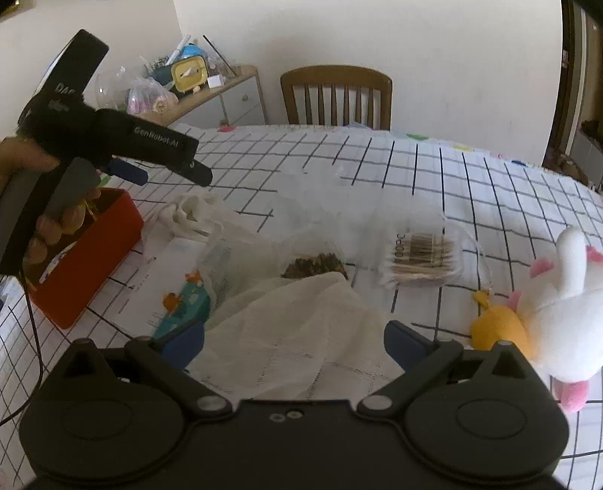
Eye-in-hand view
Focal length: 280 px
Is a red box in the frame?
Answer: Yes
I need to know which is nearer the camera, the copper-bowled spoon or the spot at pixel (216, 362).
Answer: No copper-bowled spoon in view, so I can't say.
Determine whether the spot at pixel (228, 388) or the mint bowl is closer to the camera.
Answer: I can't answer that: there isn't a mint bowl in the photo.
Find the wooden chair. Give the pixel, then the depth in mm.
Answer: (335, 98), 958 mm
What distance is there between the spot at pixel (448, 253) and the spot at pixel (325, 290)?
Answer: 110 mm
